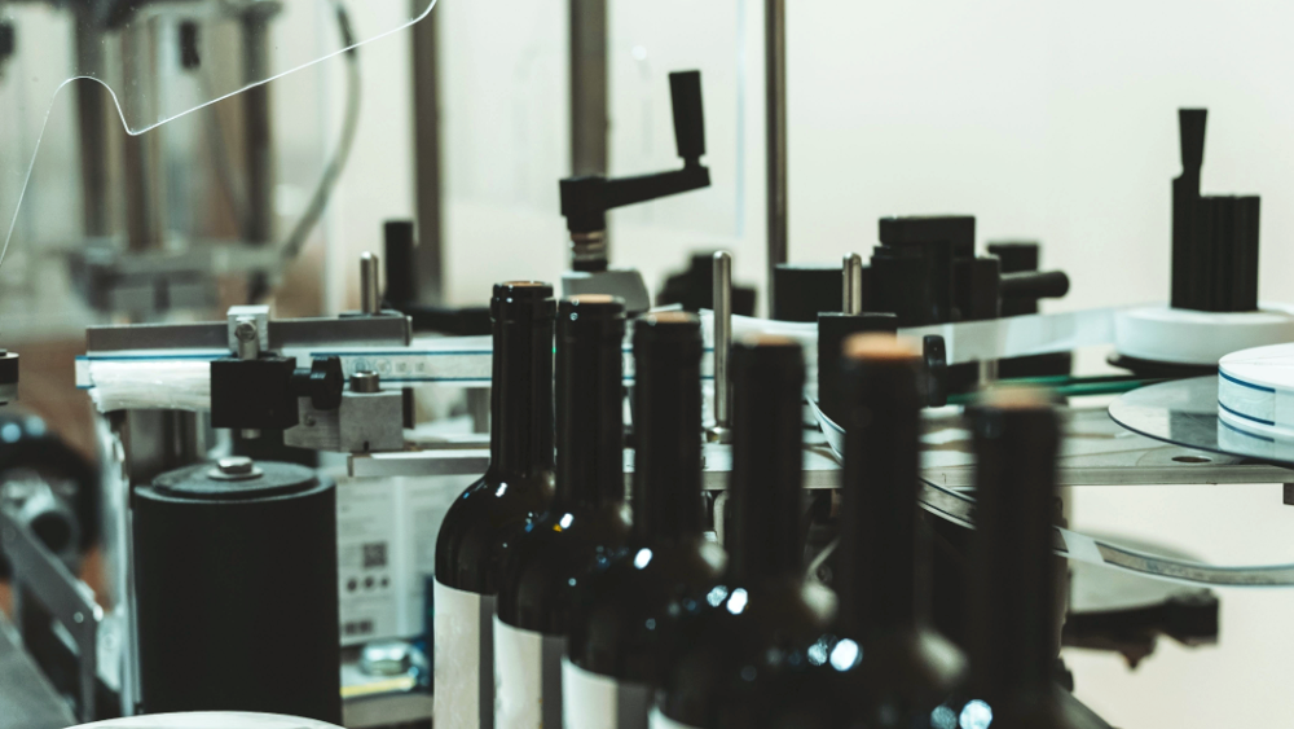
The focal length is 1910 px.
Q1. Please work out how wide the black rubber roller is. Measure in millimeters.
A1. 108 millimeters

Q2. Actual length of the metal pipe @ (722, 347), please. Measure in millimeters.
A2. 96 millimeters

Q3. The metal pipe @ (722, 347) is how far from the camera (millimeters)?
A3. 967 millimeters

